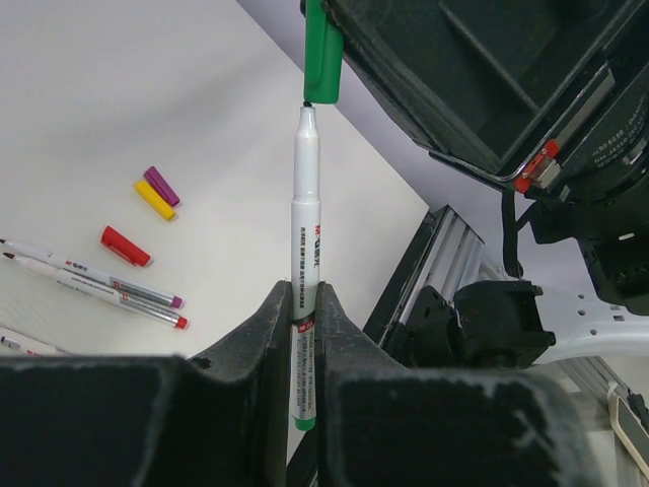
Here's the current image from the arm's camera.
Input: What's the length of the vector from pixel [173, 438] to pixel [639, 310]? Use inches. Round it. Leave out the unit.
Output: 11
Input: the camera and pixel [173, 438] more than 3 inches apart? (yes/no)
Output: No
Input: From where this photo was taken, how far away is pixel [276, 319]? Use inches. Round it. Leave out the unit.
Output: 4
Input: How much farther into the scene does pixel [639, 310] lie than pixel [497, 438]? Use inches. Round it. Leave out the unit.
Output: 8
